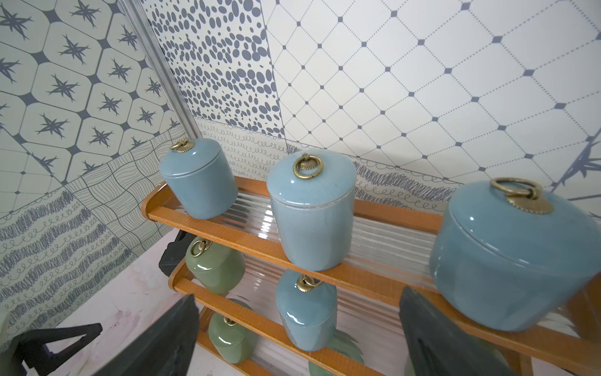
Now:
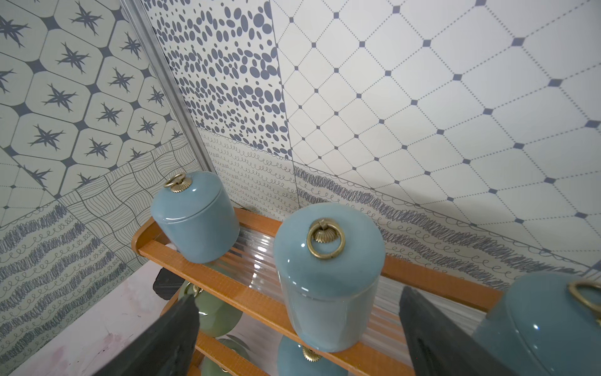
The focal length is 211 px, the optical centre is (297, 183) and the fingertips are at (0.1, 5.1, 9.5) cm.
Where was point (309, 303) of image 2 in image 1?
[295, 215]
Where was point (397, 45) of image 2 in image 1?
[370, 17]
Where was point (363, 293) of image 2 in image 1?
[339, 203]
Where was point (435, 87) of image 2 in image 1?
[404, 53]
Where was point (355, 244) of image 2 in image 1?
[331, 168]
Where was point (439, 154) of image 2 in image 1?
[412, 115]
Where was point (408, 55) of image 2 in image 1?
[380, 26]
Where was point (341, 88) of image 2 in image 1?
[325, 62]
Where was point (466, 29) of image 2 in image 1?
out of view
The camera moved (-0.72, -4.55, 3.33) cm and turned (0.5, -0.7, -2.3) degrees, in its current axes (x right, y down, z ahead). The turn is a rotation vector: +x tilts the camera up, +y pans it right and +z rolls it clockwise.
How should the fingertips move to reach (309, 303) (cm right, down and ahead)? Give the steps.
In image 1: (295, 215)
Lens distortion: small
Without the rotation = (295, 215) rotated by (-0.5, 0.7, 2.3) degrees = (296, 217)
Parallax in y = 217 - 303 = -86 px
Pixels from centre = 217 - 183 = 34 px
Depth = (focal length × move down - pixels from centre × move ahead) / parallax = (211 × (-4.55) - 34 × 3.33) / (-86) = (-960.05 - 113.22) / (-86) = -1073.27 / (-86) = 12.5 cm
Right of the camera ≈ 0.7 cm
Down from the camera ≈ 6.7 cm
Offset = (right, down, depth) - fingertips = (0.7, 6.7, 12.5) - (0.1, 5.1, 9.5) = (0.6, 1.6, 3.0) cm
Is that point where the fingertips would close? no
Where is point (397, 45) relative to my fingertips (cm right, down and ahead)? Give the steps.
In image 1: (370, 17)
Lens distortion: small, but non-square pixels can throw off triangulation
Depth ≈ 22.6 cm
Right of the camera ≈ 10.7 cm
Down from the camera ≈ -13.8 cm
Offset = (right, down, depth) - fingertips = (10.7, -13.8, 22.6) - (0.1, 5.1, 9.5) = (10.6, -18.9, 13.1) cm
Is that point where the fingertips would close? no
